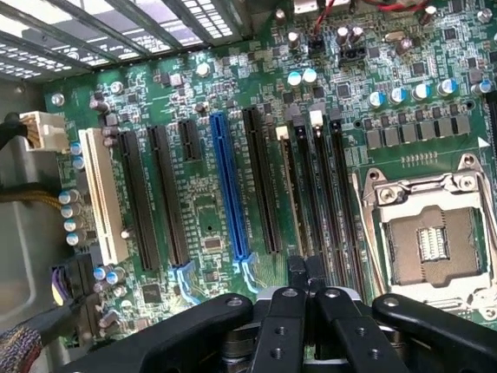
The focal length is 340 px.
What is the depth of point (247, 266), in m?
0.204
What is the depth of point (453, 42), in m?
0.201
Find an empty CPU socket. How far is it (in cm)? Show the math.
Location: (429, 240)
Edge pixels: (381, 255), (495, 228)
Size in pixels = √((495 - 381)² + (255 - 228)²) = 117 px
True size ≈ 7.0 cm
Depth = focal length × true size / size in pixels = 340 × 7.0 / 117 = 20.3 cm
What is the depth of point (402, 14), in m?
0.201
